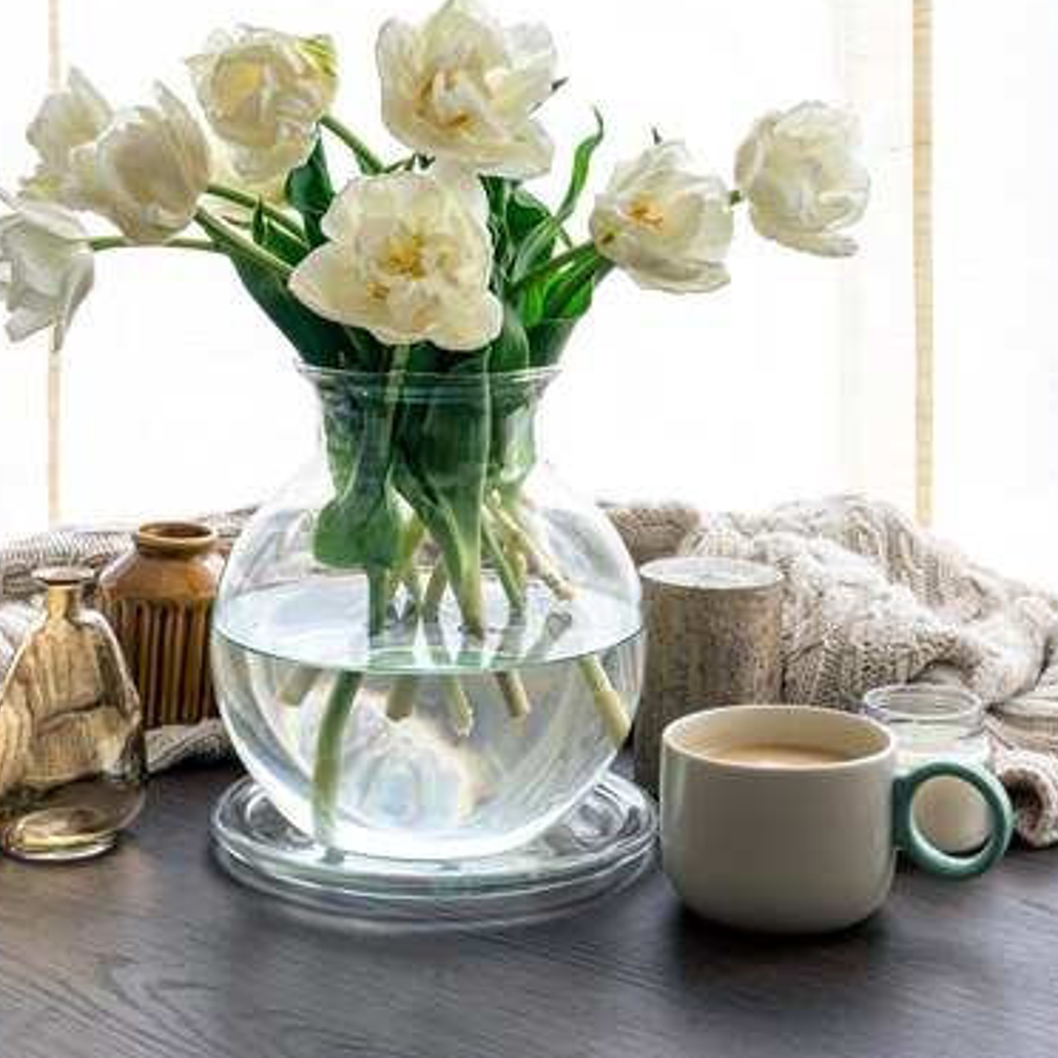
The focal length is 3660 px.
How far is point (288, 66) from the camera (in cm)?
131.7
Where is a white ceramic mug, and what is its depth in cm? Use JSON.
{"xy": [800, 817], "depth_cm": 134.9}
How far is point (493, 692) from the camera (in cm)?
137.9
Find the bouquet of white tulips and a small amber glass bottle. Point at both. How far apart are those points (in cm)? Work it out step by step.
Bouquet of white tulips: at (405, 254), depth ≈ 130.6 cm
Small amber glass bottle: at (61, 735), depth ≈ 143.6 cm
Offset across the image ≈ 22.8 cm
Depth offset = 143.6 - 130.6 = 13.0 cm
Distance = √(offset across the image² + depth offset²) = √(22.8² + 13.0²) = 26.2 cm
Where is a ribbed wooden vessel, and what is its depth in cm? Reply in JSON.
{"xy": [166, 618], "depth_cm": 157.3}
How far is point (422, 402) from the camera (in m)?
1.36
